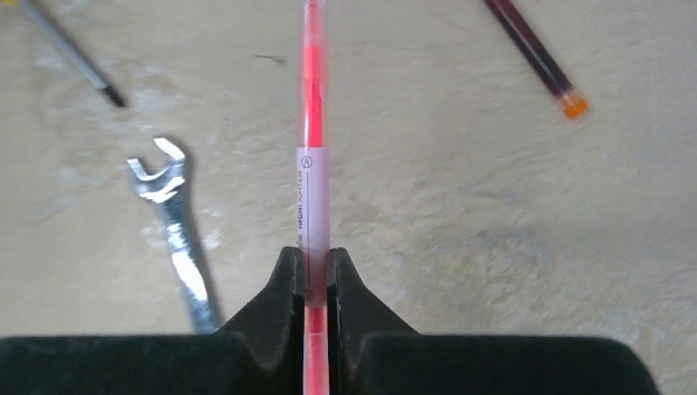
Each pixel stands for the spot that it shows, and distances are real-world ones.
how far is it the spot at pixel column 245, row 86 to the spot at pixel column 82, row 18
4.5 inches
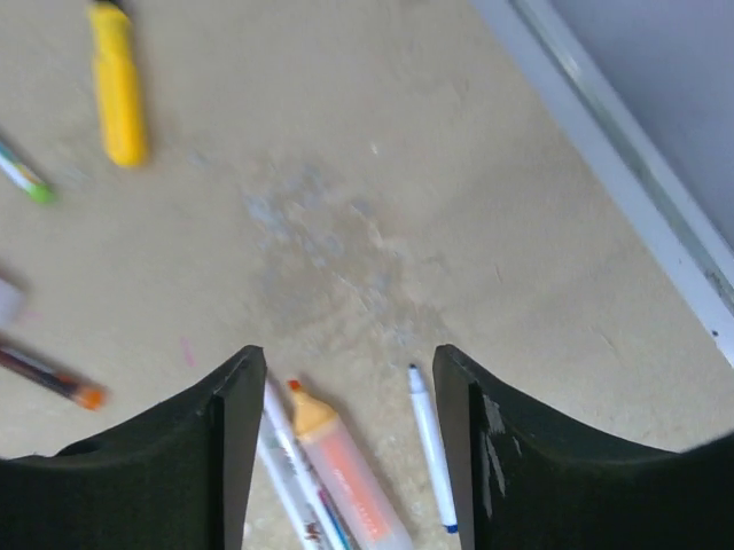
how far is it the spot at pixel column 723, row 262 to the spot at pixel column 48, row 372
14.2 inches
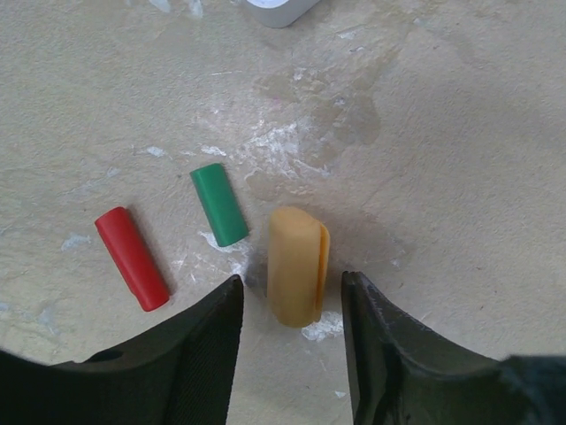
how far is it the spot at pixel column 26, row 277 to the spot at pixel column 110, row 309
1.4 inches
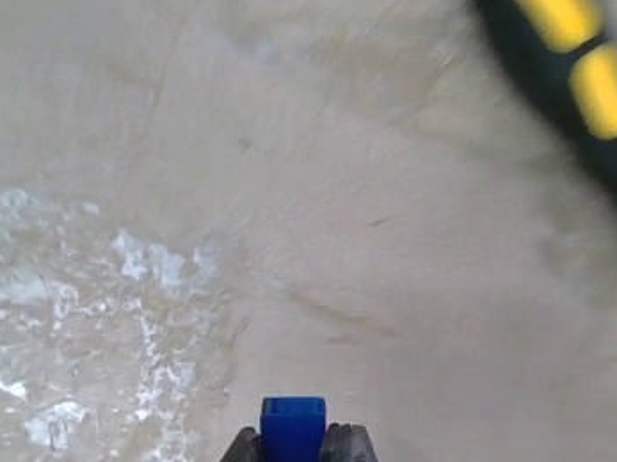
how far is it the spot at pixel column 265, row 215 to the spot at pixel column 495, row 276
2.7 inches
